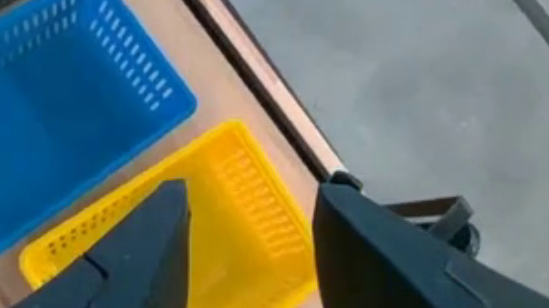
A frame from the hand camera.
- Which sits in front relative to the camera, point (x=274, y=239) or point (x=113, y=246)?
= point (x=113, y=246)
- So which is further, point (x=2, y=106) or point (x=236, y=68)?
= point (x=236, y=68)
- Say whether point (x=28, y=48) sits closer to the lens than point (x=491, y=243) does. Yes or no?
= Yes
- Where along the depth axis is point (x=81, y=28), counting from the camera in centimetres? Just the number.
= 42.7
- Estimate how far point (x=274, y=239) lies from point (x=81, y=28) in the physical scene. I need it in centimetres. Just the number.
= 21.2
